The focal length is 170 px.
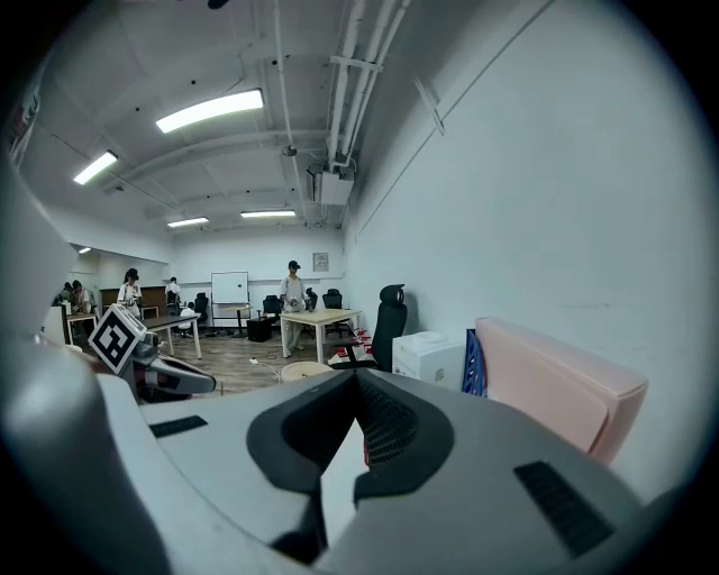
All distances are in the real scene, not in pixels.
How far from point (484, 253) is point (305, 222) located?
4923 millimetres

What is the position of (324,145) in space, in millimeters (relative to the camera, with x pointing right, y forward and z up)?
(-513, 2155, 2161)

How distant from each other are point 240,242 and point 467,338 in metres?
5.930

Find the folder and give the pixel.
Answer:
(556, 383)

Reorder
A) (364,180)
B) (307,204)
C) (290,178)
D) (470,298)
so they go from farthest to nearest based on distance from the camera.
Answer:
(307,204) → (290,178) → (364,180) → (470,298)

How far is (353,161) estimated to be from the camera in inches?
91.94

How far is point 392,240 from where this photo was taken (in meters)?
1.662

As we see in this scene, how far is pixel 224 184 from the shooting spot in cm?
282.6

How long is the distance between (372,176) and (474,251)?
6.589ft

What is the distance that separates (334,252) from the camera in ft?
17.044

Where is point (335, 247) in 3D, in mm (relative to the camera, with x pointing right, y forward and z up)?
(-690, 5200, 1185)

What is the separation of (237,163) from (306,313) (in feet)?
10.224

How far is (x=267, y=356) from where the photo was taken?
270.0cm

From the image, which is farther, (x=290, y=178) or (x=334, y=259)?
(x=334, y=259)

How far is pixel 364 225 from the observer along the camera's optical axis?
2678 millimetres

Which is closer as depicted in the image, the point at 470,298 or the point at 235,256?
the point at 470,298

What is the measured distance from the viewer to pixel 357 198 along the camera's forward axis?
10.112 ft

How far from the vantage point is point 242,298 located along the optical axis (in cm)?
447.6
